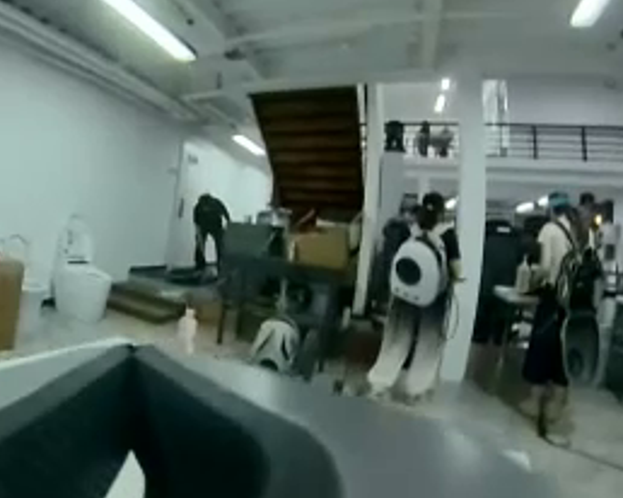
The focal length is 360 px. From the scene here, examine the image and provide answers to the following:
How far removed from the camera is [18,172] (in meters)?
2.539

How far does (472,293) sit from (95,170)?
13.190 feet

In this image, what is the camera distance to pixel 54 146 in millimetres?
2910

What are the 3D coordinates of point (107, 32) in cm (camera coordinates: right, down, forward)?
(-185.8, -213.0, 275.2)

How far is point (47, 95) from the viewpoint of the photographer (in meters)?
2.675

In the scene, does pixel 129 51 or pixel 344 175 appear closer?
pixel 129 51

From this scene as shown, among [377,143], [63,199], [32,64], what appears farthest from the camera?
[377,143]

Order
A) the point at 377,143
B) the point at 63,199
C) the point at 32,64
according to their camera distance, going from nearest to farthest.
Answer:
the point at 32,64 → the point at 63,199 → the point at 377,143

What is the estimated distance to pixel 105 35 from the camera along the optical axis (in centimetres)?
279.7

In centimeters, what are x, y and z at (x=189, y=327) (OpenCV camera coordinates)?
(-42.3, 30.0, 130.7)

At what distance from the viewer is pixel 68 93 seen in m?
2.948

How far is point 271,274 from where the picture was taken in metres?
3.547

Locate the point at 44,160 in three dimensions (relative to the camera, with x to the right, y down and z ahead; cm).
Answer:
(-255.3, -80.0, 282.0)

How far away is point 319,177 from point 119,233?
9.581 ft

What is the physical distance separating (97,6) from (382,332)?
392.8 cm

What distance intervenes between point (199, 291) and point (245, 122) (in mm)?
2794

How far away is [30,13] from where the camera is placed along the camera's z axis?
7.113ft

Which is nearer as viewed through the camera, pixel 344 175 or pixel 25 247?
pixel 25 247

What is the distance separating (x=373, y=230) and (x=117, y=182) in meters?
2.999

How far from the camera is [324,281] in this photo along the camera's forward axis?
11.321ft

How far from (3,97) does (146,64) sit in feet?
5.875

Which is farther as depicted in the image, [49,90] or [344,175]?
[344,175]

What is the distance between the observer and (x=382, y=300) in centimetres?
399.1
